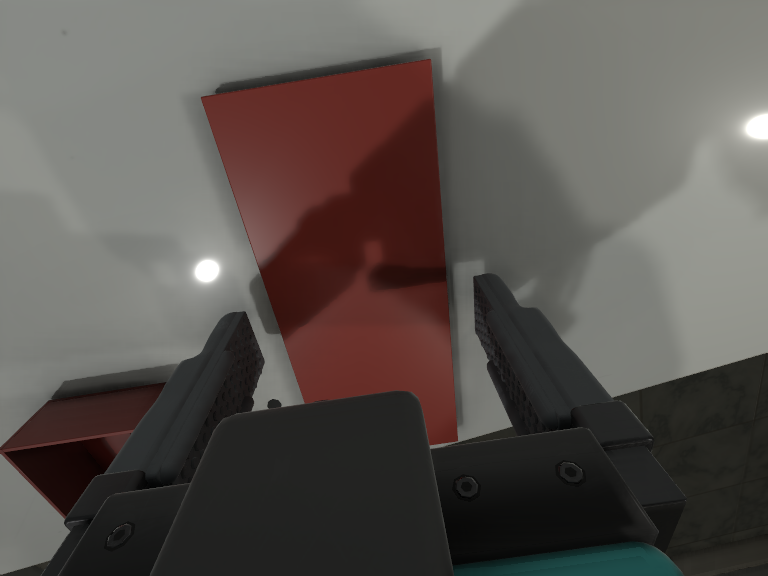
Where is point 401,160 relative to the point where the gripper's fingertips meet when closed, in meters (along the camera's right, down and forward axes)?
(0.015, -0.060, -0.025)

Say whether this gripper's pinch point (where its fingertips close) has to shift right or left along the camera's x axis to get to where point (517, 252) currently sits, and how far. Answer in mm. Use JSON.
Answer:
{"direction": "right", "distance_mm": 68}

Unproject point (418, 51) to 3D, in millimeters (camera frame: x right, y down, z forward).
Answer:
(12, -81, 125)

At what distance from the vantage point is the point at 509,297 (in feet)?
0.429

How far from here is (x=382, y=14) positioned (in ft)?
0.391

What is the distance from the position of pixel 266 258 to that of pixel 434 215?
6.9cm

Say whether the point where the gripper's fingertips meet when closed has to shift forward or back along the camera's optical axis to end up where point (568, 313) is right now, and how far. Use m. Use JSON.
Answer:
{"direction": "forward", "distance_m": 0.021}

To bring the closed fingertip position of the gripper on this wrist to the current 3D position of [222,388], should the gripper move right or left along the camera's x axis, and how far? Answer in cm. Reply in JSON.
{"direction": "left", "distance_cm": 4.5}

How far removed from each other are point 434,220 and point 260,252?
71 millimetres

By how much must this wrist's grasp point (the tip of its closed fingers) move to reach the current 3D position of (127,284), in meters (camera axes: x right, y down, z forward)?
(-0.104, -0.016, 0.002)

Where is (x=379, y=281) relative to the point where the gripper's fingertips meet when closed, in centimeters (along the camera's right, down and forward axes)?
(0.7, -1.7, -0.3)

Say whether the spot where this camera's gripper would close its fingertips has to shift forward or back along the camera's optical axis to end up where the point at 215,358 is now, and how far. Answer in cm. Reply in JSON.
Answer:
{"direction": "back", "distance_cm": 3.3}

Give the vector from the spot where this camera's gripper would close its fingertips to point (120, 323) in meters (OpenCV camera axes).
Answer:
(-0.113, 0.002, 0.011)

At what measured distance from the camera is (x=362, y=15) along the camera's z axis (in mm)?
119

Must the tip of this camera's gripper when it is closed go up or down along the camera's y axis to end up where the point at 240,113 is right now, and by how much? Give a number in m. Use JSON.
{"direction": "up", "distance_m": 0.073}

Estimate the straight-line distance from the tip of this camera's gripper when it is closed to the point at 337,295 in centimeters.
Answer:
1.6

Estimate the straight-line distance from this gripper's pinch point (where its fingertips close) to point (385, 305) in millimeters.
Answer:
12

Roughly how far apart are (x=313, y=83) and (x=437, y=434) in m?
0.177

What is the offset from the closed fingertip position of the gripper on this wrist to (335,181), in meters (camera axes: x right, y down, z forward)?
(-0.009, -0.053, -0.023)

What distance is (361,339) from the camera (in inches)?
6.63
